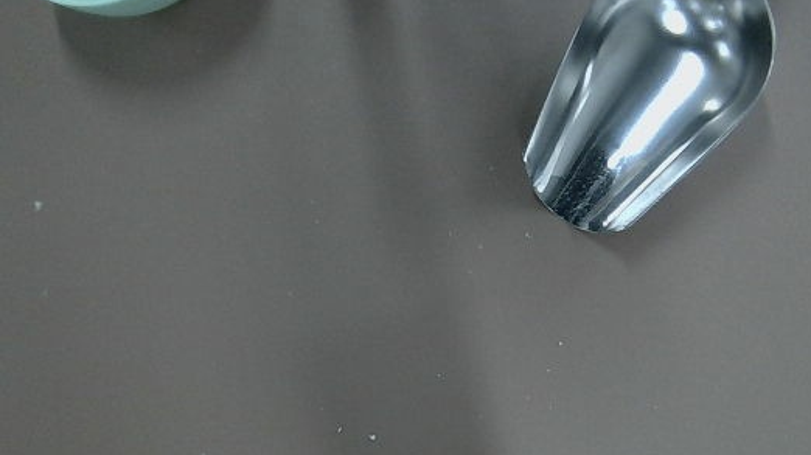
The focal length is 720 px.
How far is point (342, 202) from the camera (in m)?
0.41
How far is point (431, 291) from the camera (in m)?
0.41
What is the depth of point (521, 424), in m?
0.40
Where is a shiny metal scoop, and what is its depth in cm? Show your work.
Pixel: (668, 61)
Edges: (587, 15), (747, 108)
Apparent size = sqrt((747 - 587)**2 + (108 - 15)**2) = 185 px
True size ~ 9.4 cm
Depth = focal length * true size / apparent size = 720 * 9.4 / 185 = 36.6 cm
